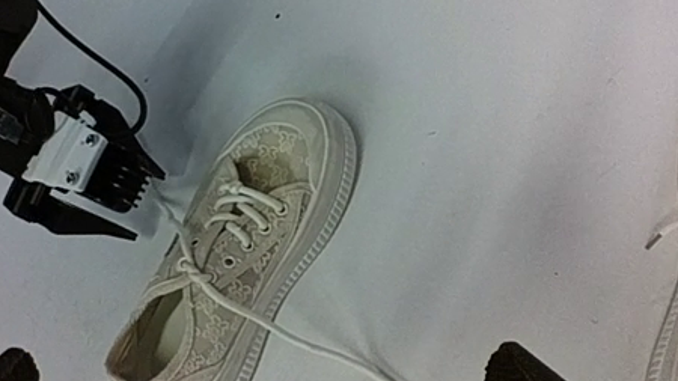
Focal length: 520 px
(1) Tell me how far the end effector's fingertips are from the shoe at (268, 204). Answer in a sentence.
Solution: The gap between the jaw tips and the shoe at (268, 204) is about 0.234 m.
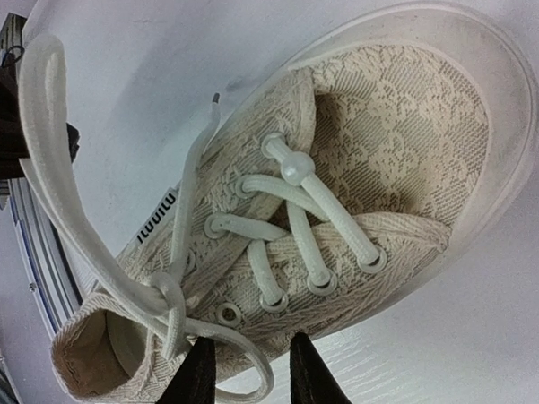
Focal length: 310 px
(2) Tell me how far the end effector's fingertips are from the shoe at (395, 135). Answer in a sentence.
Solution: The gap between the jaw tips and the shoe at (395, 135) is about 0.081 m.
